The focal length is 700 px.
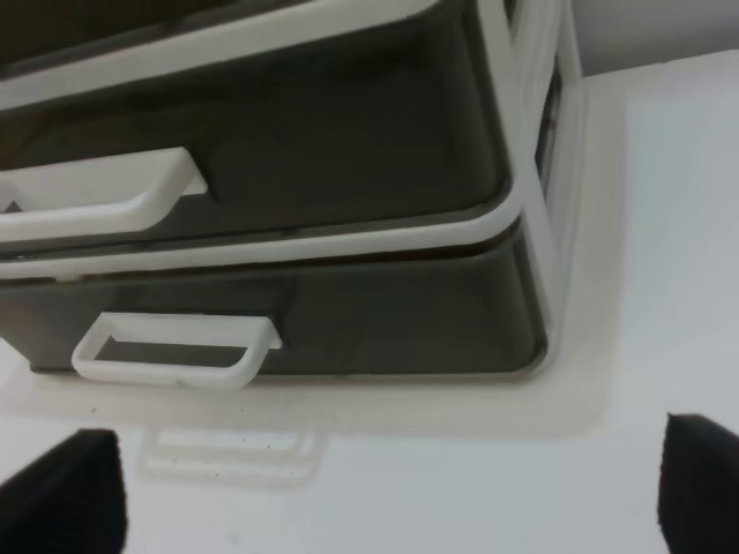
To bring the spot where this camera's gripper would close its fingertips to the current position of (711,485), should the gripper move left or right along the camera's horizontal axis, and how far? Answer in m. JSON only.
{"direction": "right", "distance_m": 0.042}

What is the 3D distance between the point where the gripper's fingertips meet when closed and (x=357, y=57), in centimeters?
14.2

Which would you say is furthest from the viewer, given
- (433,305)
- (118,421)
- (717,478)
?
(118,421)

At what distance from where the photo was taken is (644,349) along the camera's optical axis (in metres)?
0.328

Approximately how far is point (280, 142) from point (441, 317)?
0.104m

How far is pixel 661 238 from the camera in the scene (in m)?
0.370

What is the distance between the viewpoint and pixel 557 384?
0.329 m

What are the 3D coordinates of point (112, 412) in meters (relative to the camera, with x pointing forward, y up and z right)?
(0.403, -0.076, -0.147)

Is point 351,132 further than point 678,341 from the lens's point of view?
No

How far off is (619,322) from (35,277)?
29.4 centimetres

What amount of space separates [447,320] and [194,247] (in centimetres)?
11.6

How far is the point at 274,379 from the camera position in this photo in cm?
38.5

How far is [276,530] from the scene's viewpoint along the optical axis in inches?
12.73

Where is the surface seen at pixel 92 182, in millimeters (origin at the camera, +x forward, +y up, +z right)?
(301, 40, -118)

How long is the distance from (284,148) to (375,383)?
0.149 m

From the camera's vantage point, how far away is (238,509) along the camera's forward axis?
337mm

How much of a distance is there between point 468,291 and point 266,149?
0.098 m

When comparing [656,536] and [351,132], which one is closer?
[656,536]

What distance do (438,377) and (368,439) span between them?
0.046 metres

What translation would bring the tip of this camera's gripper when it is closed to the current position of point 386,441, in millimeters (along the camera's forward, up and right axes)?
(217, -48, 4)

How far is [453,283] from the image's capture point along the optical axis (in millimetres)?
285

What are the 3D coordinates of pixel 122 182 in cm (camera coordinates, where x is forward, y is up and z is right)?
(29.4, 4.0, -10.3)

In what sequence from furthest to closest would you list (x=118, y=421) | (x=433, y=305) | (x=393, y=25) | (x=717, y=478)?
(x=118, y=421)
(x=433, y=305)
(x=393, y=25)
(x=717, y=478)

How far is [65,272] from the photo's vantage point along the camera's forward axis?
35.4cm

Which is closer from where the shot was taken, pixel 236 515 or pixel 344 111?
pixel 344 111

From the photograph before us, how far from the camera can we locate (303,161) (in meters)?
0.261

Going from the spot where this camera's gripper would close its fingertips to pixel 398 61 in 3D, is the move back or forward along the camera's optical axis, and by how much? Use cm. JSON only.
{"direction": "forward", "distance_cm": 9.8}
